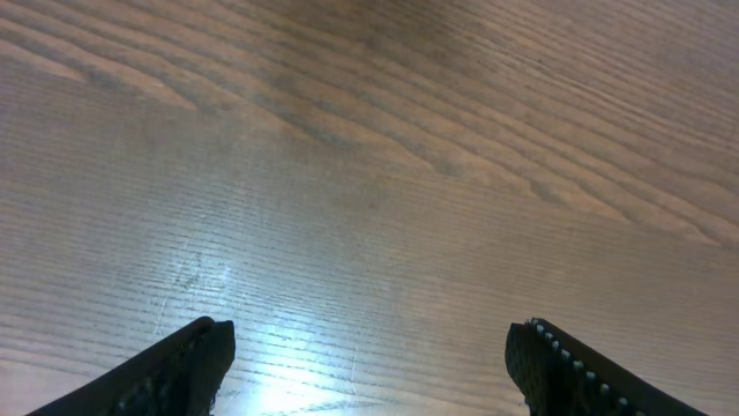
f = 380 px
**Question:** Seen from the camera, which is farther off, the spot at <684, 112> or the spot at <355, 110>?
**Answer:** The spot at <684, 112>.

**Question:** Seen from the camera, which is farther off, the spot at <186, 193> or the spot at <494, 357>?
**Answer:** The spot at <494, 357>.

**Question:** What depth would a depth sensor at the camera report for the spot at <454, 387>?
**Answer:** 0.298m.

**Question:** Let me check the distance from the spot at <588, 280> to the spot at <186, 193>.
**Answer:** 0.314m.

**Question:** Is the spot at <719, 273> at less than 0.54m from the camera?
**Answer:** Yes.

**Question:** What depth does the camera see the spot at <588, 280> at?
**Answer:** 0.311m.

